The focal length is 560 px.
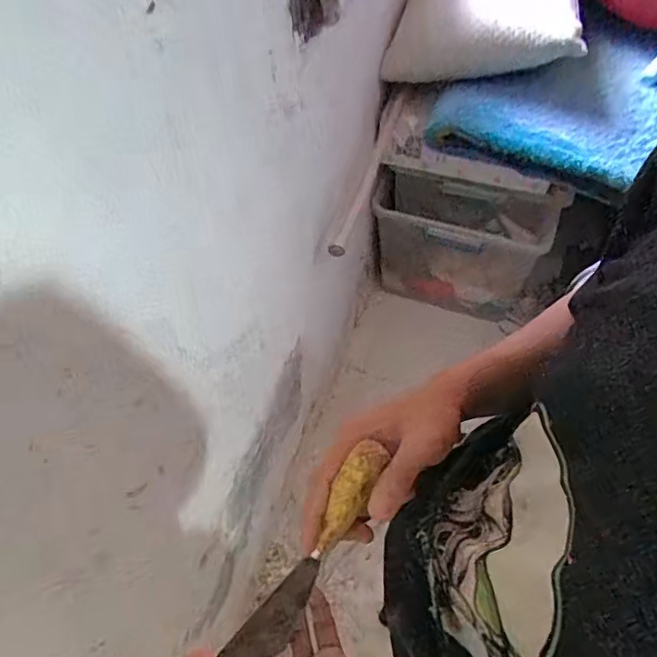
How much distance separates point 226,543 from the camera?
963 millimetres

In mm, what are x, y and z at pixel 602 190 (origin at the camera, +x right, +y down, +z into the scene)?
(508, -256, 1036)

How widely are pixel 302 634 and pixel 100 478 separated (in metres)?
0.249

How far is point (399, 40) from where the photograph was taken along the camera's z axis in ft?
3.707

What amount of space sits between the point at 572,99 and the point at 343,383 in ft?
3.029

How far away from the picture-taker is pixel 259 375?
95.1 cm

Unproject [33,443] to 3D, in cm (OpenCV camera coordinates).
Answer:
(-23.1, 9.0, 43.8)

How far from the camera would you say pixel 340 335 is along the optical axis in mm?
1563

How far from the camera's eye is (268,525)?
1325mm

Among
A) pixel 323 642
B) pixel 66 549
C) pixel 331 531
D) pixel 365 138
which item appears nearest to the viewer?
pixel 331 531

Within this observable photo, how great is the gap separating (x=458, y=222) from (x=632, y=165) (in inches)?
15.51

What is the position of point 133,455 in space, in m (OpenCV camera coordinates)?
(-0.205, 0.133, 0.586)

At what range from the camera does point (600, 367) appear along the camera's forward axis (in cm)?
46.9

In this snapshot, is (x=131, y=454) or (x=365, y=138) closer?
(x=131, y=454)

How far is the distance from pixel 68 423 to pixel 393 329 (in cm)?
123.6

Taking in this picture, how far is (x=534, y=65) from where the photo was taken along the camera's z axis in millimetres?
1070

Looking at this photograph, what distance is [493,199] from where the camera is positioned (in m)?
1.297

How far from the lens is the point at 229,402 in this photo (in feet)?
2.619

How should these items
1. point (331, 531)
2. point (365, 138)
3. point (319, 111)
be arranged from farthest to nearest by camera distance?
point (365, 138) → point (319, 111) → point (331, 531)

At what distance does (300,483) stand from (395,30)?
104.6cm

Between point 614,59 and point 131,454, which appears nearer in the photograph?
point 131,454

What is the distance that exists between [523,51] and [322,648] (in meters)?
1.086

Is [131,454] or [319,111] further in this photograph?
[319,111]
